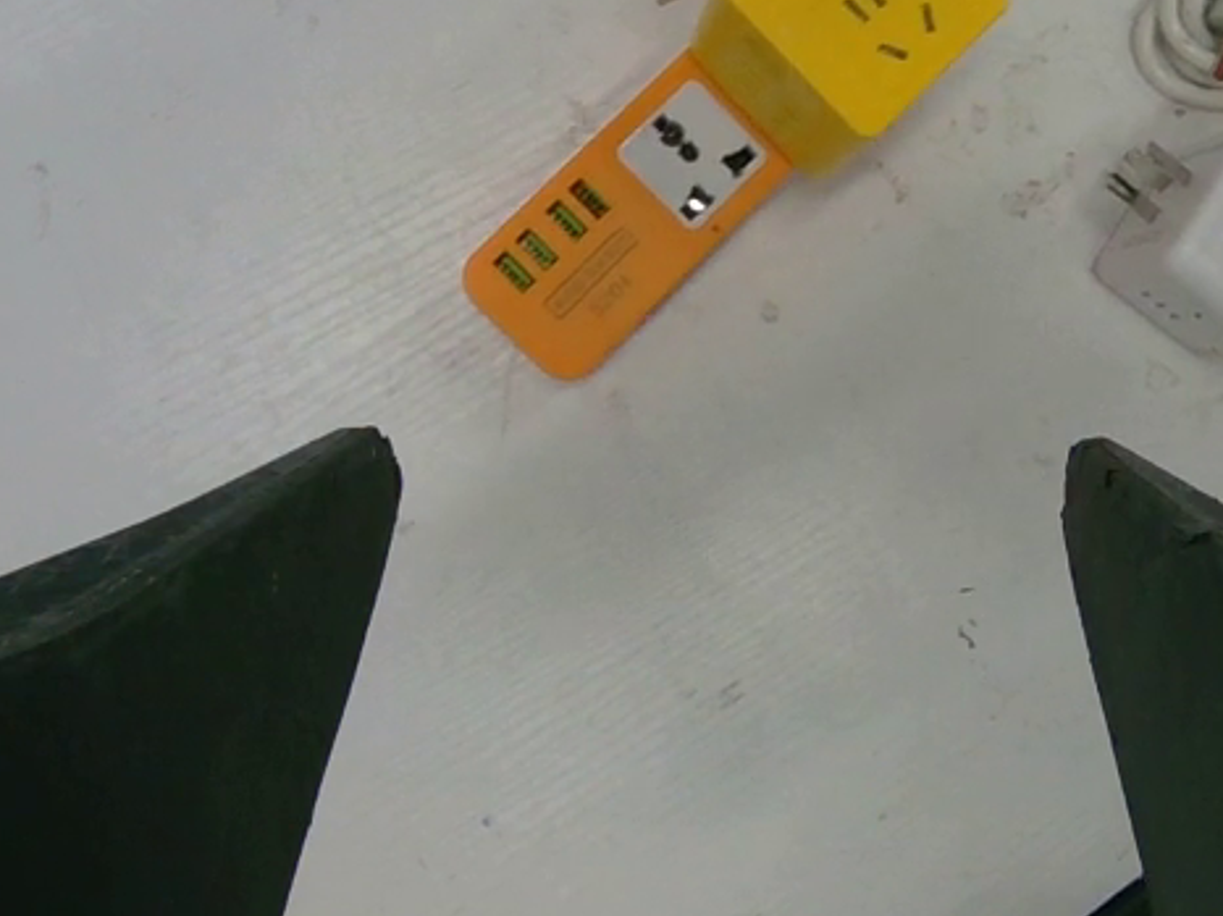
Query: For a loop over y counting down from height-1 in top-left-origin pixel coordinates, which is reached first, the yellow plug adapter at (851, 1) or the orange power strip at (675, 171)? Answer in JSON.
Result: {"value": "the orange power strip"}
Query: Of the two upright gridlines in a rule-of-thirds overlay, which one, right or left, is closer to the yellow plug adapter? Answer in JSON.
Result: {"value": "right"}
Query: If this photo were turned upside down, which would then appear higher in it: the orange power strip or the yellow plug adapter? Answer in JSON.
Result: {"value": "the orange power strip"}
